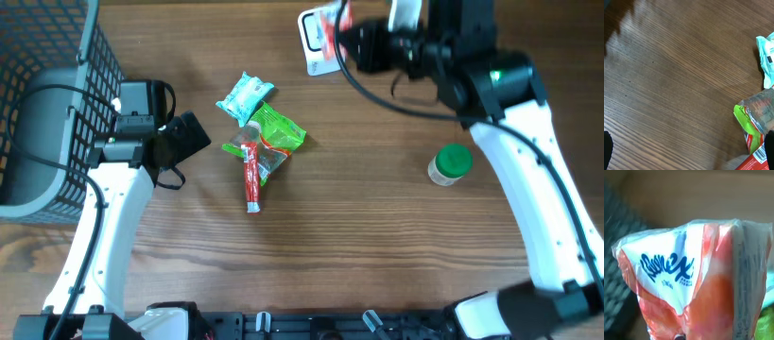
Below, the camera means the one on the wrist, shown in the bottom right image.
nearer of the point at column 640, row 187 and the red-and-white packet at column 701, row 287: the red-and-white packet at column 701, row 287
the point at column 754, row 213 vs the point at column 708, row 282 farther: the point at column 754, row 213
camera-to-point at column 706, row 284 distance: 3 inches
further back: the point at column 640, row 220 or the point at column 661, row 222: the point at column 661, row 222
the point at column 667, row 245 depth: 4 inches
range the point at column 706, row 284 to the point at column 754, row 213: 21 inches
